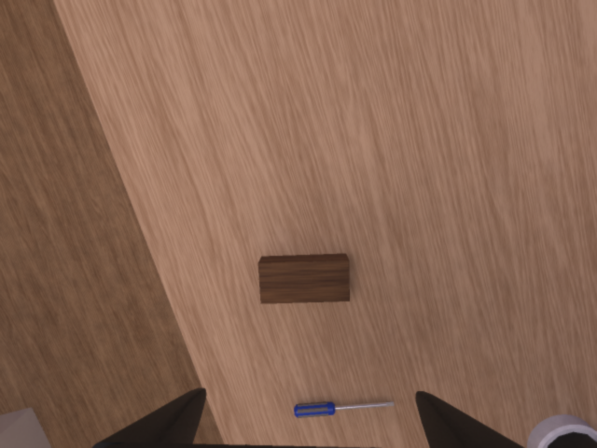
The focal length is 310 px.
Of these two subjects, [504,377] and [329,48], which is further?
[504,377]

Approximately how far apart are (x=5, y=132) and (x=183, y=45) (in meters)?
1.291

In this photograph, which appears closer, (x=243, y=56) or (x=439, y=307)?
(x=243, y=56)

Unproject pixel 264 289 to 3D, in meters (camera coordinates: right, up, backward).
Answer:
(-0.041, -0.078, -0.374)

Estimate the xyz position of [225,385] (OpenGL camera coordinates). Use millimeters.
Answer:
(-101, -223, -432)

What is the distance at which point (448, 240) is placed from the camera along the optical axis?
0.389m

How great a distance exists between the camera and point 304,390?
1.412ft

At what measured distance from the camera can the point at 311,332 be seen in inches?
16.35

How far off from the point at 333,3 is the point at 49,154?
1.304 m

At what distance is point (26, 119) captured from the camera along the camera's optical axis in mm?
1177

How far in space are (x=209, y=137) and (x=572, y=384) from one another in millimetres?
570

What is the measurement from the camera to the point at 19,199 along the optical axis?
4.039ft

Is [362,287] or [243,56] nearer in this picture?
[243,56]

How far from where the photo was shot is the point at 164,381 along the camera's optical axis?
1.357 m

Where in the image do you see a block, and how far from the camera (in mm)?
[304, 278], 370 mm

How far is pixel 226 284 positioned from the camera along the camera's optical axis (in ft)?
1.333

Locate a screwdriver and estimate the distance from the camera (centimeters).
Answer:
(330, 408), 41.8 centimeters

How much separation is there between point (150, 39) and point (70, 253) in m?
1.224

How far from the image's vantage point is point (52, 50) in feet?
3.715
